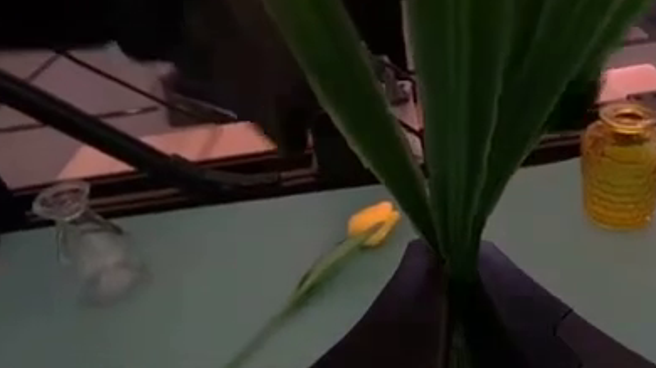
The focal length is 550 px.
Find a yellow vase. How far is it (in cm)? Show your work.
Pixel: (628, 145)
Opposite edges: (626, 103), (626, 229)
Span in the image = 229 − 103 = 126 px
True span ≈ 10.7 cm
Depth = focal length × true span / span in the image = 550 × 10.7 / 126 = 46.7 cm
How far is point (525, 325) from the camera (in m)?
0.071
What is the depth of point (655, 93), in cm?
61.7
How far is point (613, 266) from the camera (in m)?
0.438
